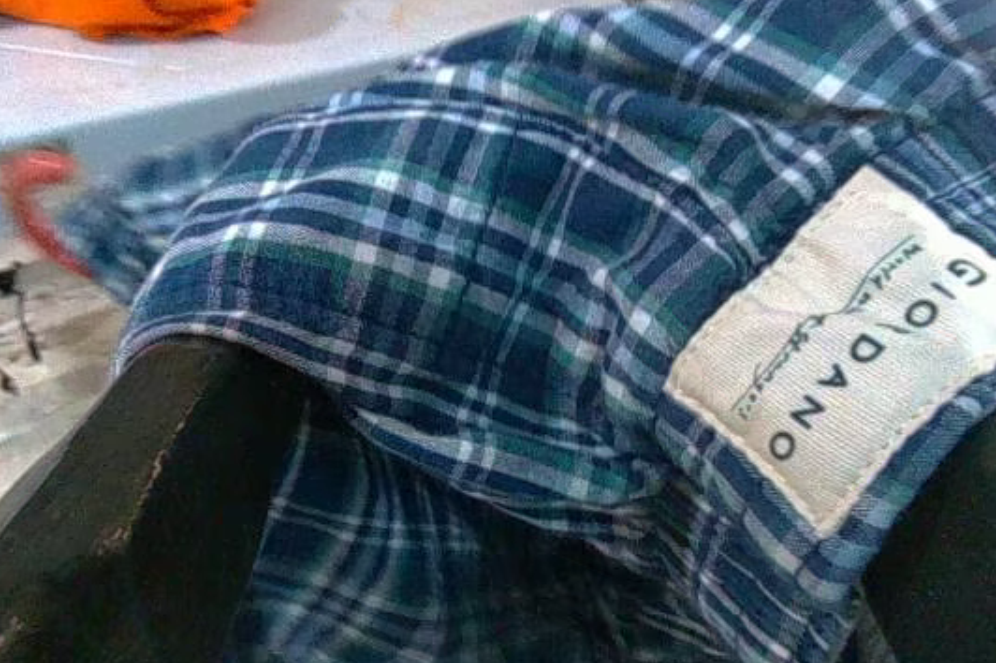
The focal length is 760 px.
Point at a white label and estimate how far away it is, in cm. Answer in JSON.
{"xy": [880, 311], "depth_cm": 7.1}
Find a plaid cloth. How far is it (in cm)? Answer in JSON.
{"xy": [485, 242], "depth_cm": 9.2}
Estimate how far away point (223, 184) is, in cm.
9.9
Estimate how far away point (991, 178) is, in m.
0.079
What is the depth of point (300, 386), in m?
0.089
